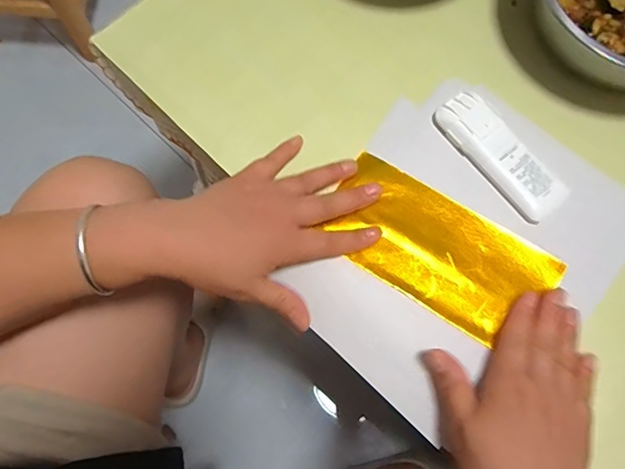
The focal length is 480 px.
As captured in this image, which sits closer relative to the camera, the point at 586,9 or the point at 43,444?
the point at 43,444

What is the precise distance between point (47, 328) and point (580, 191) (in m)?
0.454

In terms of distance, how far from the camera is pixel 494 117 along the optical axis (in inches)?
15.91

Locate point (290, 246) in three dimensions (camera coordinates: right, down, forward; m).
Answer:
(-0.016, 0.009, 0.358)

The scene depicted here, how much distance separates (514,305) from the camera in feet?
1.211

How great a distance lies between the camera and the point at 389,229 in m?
0.386

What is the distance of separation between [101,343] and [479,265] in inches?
12.73

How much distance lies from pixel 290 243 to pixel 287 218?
19 mm

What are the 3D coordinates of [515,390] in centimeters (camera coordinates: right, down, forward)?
(13.7, 10.5, 32.5)

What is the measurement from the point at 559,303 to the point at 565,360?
0.043 meters

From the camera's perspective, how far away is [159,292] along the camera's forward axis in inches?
18.04

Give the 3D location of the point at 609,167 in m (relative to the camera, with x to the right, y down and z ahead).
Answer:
(0.273, -0.062, 0.444)

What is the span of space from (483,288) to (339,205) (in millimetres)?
131

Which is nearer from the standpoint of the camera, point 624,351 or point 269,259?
point 269,259

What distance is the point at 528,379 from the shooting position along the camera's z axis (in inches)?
13.03

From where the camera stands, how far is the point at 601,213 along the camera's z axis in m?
0.393

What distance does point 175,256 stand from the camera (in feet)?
1.091

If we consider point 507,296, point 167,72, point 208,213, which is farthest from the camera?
point 167,72

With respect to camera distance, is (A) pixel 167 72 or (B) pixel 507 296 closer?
(B) pixel 507 296

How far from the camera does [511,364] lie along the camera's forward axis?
0.338m

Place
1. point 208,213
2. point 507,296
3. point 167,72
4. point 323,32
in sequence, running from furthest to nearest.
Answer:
point 323,32 > point 167,72 > point 507,296 > point 208,213

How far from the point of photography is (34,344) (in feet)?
1.280

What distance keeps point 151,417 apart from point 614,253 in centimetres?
45.7
